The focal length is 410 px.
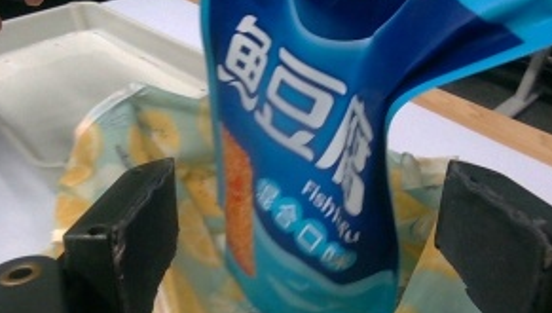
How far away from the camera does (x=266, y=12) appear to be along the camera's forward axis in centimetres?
18.7

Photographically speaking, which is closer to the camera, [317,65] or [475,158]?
[317,65]

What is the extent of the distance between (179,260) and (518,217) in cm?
18.2

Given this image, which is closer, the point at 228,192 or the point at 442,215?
the point at 442,215

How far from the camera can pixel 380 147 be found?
0.130 metres

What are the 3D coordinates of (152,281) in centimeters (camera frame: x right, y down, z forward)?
(-2.5, 2.5, 8.1)

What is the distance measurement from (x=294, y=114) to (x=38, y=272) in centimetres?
12.4

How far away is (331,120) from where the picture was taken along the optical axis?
0.534ft

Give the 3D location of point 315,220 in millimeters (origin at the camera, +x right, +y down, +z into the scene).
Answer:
(16, 27, 170)

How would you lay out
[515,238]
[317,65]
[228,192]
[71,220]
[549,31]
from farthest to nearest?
[228,192] > [71,220] > [317,65] > [549,31] > [515,238]

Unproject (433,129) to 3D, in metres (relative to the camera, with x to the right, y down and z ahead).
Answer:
(0.155, -0.026, 0.410)

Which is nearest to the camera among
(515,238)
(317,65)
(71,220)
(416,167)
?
(515,238)

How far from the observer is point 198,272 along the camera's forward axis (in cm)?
23.3

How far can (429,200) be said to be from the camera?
242 mm

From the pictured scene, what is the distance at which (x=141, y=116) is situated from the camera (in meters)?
0.270

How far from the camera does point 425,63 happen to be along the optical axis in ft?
0.389

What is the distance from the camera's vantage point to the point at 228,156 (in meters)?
0.224

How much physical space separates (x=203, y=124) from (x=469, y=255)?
0.737 feet

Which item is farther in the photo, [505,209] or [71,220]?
[71,220]

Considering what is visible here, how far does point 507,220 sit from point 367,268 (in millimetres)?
96

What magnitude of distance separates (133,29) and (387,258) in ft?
1.518

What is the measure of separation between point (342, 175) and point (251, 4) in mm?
95

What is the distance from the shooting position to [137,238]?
0.244ft
